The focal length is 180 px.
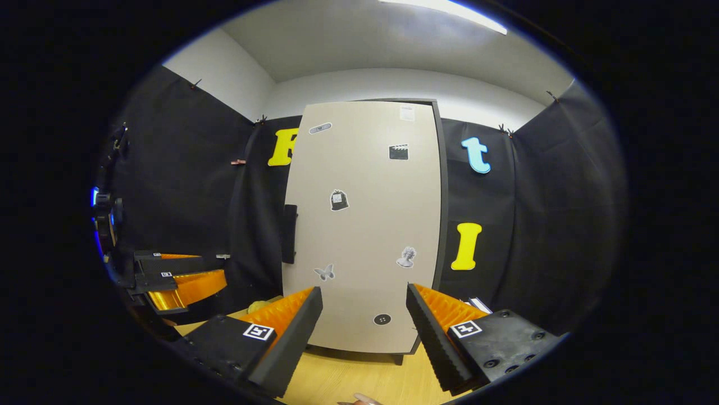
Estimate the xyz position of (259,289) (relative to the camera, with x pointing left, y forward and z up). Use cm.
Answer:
(74.8, 104.8, -69.4)

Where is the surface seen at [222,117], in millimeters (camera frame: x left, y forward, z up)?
(999, 853, 728)

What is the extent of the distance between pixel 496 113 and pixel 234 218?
2.372 m

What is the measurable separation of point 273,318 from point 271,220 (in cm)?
113.2

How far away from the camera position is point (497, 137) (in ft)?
3.339

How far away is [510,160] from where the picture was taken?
88.2 centimetres

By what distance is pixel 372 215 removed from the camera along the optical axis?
1.294 feet

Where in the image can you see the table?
[337,382]

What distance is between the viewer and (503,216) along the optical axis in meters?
0.896

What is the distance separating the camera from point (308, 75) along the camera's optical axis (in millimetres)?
1459

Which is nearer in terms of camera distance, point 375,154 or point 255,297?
point 375,154

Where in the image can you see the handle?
(290, 233)

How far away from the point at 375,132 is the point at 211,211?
1.140m

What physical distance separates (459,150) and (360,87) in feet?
3.549

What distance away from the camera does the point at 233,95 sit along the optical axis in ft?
3.170

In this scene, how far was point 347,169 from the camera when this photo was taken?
418 millimetres

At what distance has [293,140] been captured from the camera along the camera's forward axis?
44.65 inches

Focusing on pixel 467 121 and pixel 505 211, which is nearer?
pixel 505 211
